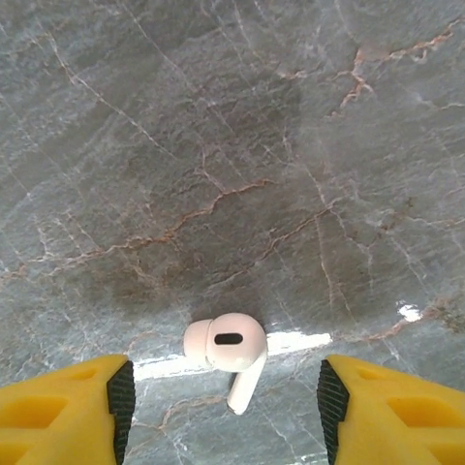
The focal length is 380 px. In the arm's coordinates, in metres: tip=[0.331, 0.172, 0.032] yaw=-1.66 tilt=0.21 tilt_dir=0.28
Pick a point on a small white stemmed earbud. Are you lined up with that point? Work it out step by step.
Small white stemmed earbud: pixel (228, 343)
Going straight down, the gripper lands at: (227, 363)
Offset right in the image ≈ 0.001 m
Offset up in the image ≈ 0.005 m
Image right, in the arm's axes = (cos(yaw), sin(yaw)) = (cos(-1.66), sin(-1.66)) = (-0.089, -0.996)
Image up, in the arm's axes = (-sin(yaw), cos(yaw)) = (0.996, -0.089)
Move = offset right × image right + offset up × image up = 0.001 × (-0.089, -0.996) + 0.005 × (0.996, -0.089) = (0.005, -0.001) m
New position = tip + move = (0.331, 0.172) + (0.005, -0.001) = (0.336, 0.171) m
Length of the move = √(0.005² + (-0.001)²) = 0.005 m
Lined up (within 0.02 m)? 0.005 < 0.02, so yes
